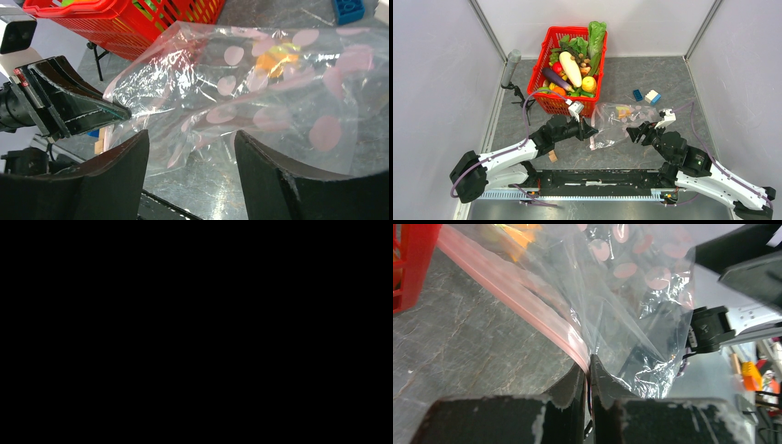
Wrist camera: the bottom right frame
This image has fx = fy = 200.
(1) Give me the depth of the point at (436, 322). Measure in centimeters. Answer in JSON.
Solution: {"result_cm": 22.3}
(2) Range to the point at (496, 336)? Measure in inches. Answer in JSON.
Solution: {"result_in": 10.2}
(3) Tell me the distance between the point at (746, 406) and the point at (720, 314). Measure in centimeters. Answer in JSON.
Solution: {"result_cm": 52.5}
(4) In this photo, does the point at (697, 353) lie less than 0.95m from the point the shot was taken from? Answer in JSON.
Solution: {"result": true}
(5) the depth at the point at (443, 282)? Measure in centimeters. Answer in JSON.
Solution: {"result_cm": 23.8}
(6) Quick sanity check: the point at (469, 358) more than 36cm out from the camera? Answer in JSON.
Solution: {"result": false}
